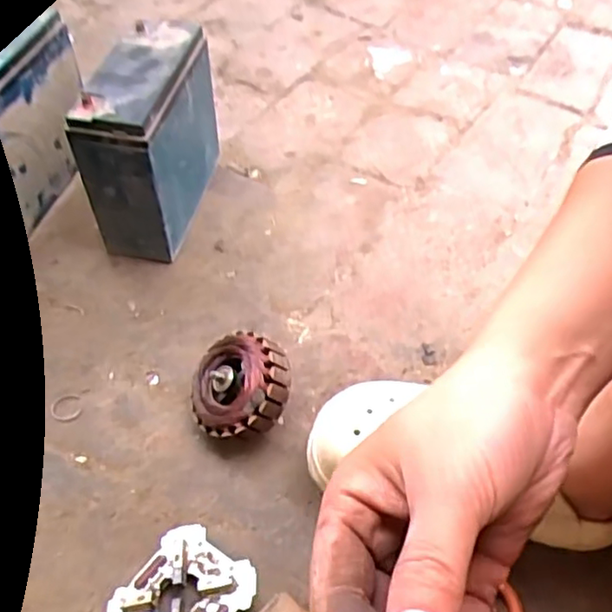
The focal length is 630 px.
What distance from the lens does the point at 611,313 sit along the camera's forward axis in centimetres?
25.7

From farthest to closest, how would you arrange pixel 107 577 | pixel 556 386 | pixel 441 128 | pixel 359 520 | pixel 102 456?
pixel 441 128 > pixel 102 456 > pixel 107 577 > pixel 556 386 > pixel 359 520

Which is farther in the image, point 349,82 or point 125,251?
point 349,82

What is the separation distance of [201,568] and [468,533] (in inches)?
11.96

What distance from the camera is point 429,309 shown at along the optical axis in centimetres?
62.4

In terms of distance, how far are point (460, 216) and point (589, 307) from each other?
0.463 meters

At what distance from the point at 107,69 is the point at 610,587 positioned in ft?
2.014

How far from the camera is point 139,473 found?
50.9cm

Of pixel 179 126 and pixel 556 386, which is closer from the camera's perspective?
pixel 556 386

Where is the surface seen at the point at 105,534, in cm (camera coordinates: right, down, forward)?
(-15.4, 17.5, 48.0)

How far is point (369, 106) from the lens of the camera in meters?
0.852

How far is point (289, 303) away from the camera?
2.049 ft

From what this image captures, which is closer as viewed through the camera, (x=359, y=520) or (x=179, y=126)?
(x=359, y=520)

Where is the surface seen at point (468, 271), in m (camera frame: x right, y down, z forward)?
(0.170, -0.036, 0.655)

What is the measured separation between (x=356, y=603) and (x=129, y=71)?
0.530 m

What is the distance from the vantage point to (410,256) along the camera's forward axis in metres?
0.671

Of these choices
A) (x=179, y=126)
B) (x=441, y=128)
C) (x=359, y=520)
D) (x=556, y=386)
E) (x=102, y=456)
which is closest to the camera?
(x=359, y=520)

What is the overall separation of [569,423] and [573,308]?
1.81 inches

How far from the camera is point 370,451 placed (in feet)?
0.755

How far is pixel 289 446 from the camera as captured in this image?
0.529 meters

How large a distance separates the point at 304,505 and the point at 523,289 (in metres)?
0.301

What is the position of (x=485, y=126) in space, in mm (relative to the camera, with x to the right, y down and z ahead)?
(231, -233, 811)

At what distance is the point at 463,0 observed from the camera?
3.560 ft
